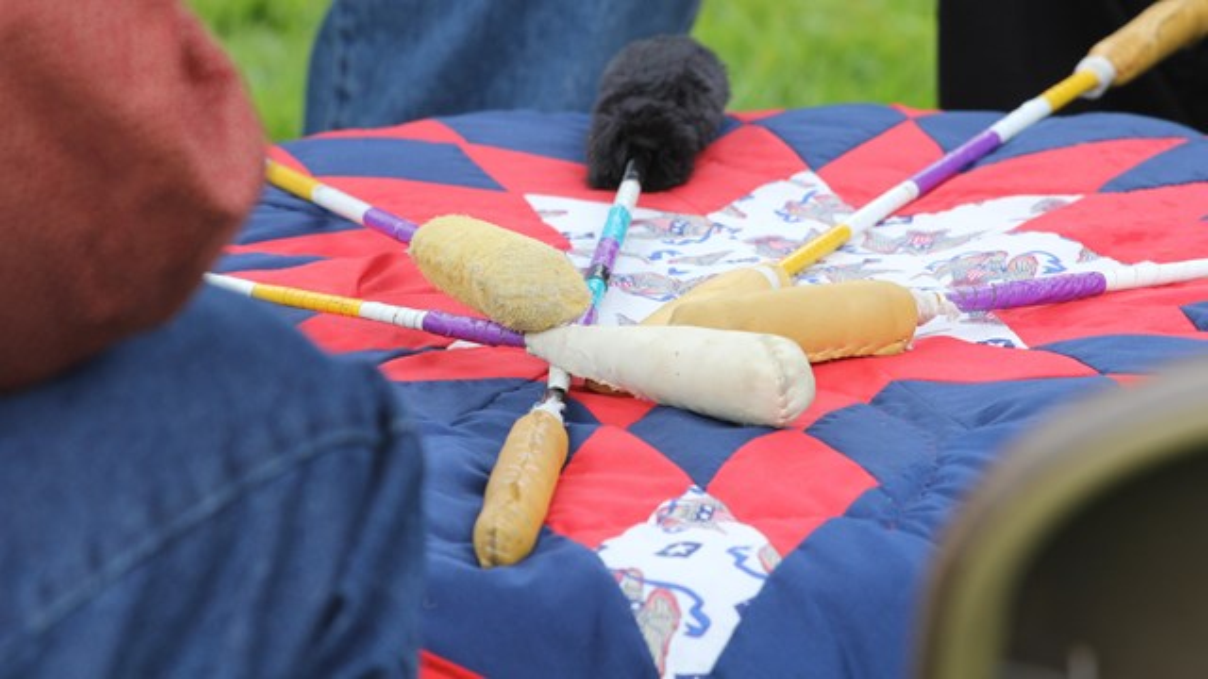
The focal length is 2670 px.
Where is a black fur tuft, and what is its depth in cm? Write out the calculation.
Pixel: (655, 112)
Endpoints: (604, 187), (701, 46)
Apparent size = √((701 − 604)² + (187 − 46)²) = 171 px
Physical size ≈ 15.4 cm
Distance from the camera = focal length × physical size / apparent size = 2670 × 15.4 / 171 = 240.5 cm
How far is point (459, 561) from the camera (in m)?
1.69
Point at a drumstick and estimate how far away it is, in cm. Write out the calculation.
Pixel: (614, 353)
Endpoints: (206, 280), (812, 393)
Apparent size = √((812 − 206)² + (393 − 280)²) = 616 px
Physical size ≈ 42.5 cm
Distance from the camera = focal length × physical size / apparent size = 2670 × 42.5 / 616 = 184.2 cm
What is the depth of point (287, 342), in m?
1.34
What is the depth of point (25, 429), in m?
1.29
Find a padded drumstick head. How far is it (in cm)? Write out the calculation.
Pixel: (501, 272)
Endpoints: (414, 236), (586, 310)
Apparent size = √((586 − 414)² + (310 − 236)²) = 187 px
Physical size ≈ 13.4 cm
Distance from the camera = focal length × physical size / apparent size = 2670 × 13.4 / 187 = 191.3 cm
